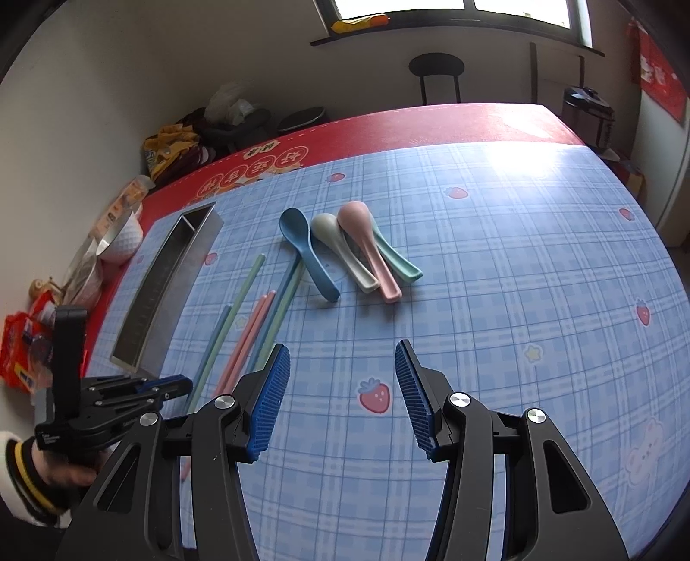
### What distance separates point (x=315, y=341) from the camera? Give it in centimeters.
Approximately 23.7 cm

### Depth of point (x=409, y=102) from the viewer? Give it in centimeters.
Approximately 99.8 cm

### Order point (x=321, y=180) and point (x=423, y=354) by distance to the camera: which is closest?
Point (x=423, y=354)

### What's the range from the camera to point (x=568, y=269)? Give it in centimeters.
Approximately 19.2 cm

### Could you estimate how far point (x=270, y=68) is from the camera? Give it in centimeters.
Approximately 90.0 cm

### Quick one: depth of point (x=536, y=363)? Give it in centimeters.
Approximately 16.4 cm

